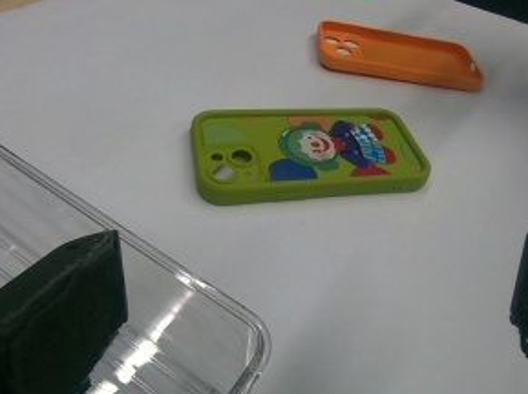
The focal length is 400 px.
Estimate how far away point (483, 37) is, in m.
0.444
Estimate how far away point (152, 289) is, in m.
0.189
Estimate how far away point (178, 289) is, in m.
0.191
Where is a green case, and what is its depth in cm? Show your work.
Pixel: (271, 154)
Edge pixels: (194, 157), (423, 154)
Size in pixels = √((423 - 194)² + (157 - 154)²) = 229 px
Real size ≈ 15.0 cm
Distance from the camera = focal length × real size / size in pixels = 400 × 15.0 / 229 = 26.2 cm
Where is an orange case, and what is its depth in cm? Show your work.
Pixel: (362, 50)
Edge pixels: (320, 43), (479, 69)
Size in pixels = √((479 - 320)² + (69 - 43)²) = 161 px
Real size ≈ 15.2 cm
Distance from the camera = focal length × real size / size in pixels = 400 × 15.2 / 161 = 37.8 cm
